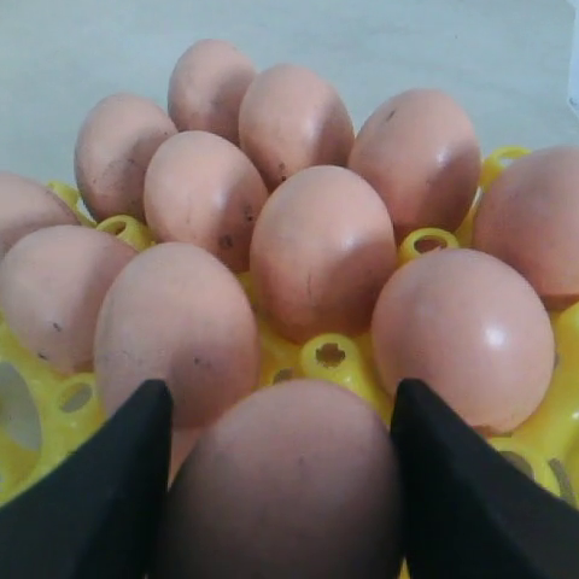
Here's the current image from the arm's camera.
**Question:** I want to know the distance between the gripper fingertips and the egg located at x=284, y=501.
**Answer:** That's about 31 mm.

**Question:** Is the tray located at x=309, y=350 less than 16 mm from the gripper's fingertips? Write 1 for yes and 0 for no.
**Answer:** 0

